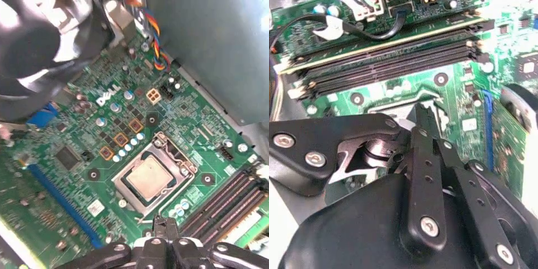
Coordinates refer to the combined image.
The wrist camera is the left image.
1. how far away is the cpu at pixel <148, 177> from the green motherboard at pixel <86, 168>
Around 6.0cm.
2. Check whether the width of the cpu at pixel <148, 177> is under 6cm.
Yep.
